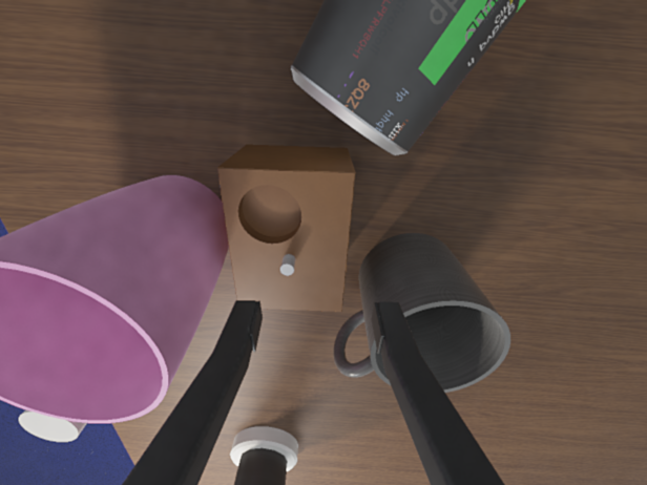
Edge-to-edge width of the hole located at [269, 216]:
3.5 centimetres
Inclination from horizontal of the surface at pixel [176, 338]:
89 degrees
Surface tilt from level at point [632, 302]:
0 degrees
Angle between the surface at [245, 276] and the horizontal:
0 degrees
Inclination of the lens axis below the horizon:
61 degrees
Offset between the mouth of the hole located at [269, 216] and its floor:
0.9 centimetres
